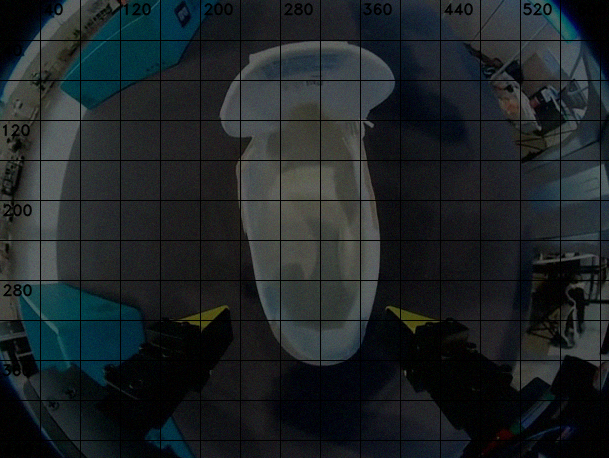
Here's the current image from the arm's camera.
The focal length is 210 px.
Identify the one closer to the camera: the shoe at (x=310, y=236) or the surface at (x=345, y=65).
The nearer one is the surface at (x=345, y=65).
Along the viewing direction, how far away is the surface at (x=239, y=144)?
22.9 centimetres or so.
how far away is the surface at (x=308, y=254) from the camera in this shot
Around 21.0 centimetres.
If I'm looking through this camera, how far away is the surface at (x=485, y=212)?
Its depth is about 22.1 centimetres.
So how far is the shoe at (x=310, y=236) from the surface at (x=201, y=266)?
It's about 12.5 centimetres.
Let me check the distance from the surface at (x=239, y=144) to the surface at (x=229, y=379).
I'd say 28.5 centimetres.
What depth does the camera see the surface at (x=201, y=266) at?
Roughly 21.6 centimetres from the viewpoint.
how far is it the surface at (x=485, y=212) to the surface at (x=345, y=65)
Estimated: 29.0 centimetres.
